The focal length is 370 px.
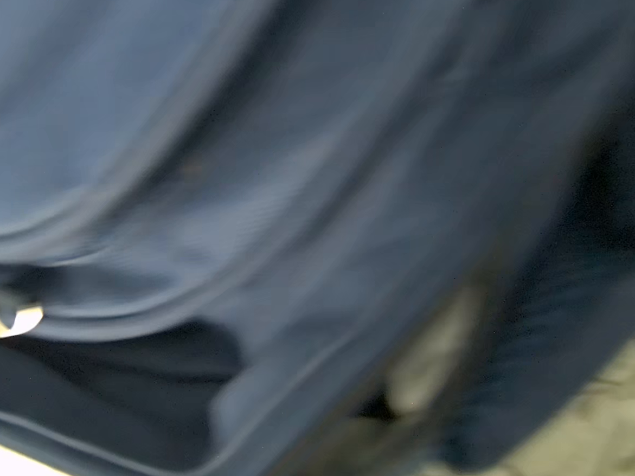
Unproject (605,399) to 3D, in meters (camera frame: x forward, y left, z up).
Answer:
(0.138, -0.085, -0.047)

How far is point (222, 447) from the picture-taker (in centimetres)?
7.7

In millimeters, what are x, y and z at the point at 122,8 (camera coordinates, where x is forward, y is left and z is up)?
(53, 30, 34)

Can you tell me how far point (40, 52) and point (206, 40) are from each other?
27 mm

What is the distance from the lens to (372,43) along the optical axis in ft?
0.206

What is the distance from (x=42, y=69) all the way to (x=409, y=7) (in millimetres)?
59

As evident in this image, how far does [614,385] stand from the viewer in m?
0.138

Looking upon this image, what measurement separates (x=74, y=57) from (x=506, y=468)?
0.157 metres

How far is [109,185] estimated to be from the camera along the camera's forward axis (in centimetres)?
5.3

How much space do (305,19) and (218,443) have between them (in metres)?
0.080

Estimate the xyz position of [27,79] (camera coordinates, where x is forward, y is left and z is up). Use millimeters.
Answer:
(51, 47, 25)

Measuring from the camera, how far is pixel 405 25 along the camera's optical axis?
0.063 metres

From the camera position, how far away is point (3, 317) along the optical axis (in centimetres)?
6.2

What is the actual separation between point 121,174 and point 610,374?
0.154 m

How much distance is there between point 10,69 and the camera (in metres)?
0.050

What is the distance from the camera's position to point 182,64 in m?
0.053

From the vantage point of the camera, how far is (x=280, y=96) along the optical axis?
61 mm
